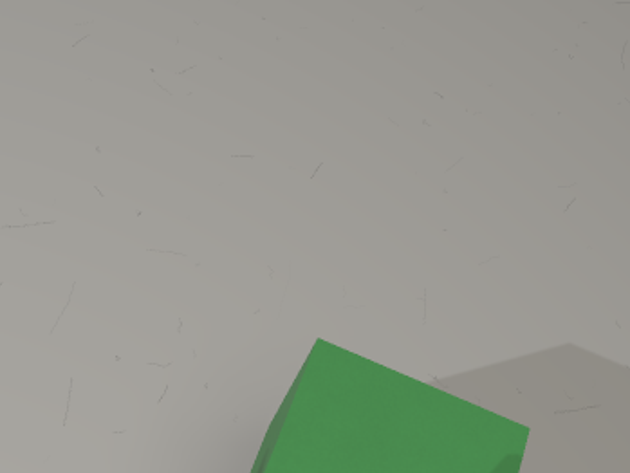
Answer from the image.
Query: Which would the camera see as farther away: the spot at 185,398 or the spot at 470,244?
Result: spot at 470,244
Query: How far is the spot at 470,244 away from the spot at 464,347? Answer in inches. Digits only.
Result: 1.6
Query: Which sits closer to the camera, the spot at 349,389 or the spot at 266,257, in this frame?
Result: spot at 349,389
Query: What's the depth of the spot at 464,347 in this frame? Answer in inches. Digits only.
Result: 11.9
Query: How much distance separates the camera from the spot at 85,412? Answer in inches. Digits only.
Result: 10.4
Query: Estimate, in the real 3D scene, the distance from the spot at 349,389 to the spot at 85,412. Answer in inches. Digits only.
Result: 3.8
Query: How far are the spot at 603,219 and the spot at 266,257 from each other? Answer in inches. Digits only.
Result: 5.1
